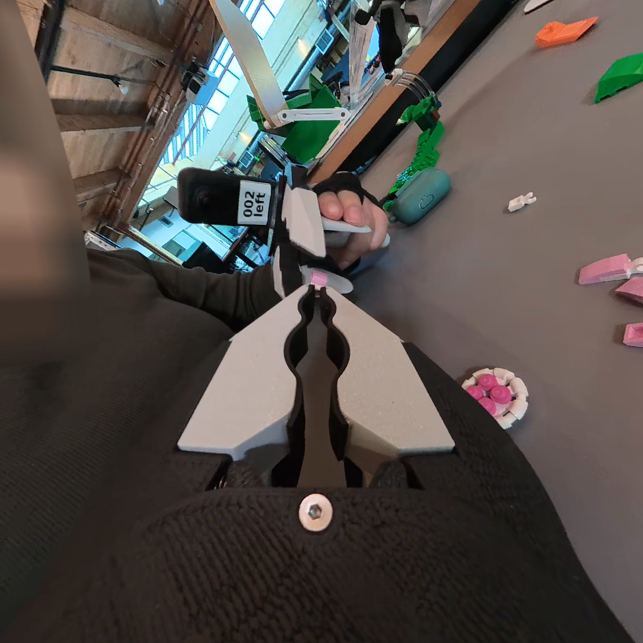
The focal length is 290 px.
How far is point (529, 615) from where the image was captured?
1.62 inches

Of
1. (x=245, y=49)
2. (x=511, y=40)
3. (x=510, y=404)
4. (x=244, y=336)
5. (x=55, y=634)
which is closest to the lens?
(x=55, y=634)

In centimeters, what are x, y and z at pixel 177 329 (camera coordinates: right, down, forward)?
(-15.3, 0.7, 30.4)

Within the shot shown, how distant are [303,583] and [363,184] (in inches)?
23.12

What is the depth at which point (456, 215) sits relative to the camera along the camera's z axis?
24.1cm

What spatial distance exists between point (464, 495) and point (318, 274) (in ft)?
0.45

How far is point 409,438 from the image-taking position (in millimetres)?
67

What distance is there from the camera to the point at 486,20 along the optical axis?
47.8 centimetres

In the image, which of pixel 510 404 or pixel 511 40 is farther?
pixel 511 40

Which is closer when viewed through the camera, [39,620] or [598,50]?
[39,620]

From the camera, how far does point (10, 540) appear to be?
0.548ft

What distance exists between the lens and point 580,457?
0.10m

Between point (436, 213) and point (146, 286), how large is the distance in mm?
332

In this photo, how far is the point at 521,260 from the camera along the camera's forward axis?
164 millimetres

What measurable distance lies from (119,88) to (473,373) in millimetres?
5992

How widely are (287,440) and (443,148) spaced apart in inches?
15.62

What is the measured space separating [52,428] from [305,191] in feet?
0.78

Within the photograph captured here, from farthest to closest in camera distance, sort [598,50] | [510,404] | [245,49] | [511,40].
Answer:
[245,49] → [511,40] → [598,50] → [510,404]

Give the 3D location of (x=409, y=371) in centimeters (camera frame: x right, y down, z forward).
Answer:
(2.5, 1.4, 8.5)

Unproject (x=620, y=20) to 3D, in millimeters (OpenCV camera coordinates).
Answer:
(231, -233, 218)

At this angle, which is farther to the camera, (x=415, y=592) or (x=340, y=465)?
(x=340, y=465)

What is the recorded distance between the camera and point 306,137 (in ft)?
2.87

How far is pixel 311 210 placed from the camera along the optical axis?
170 millimetres
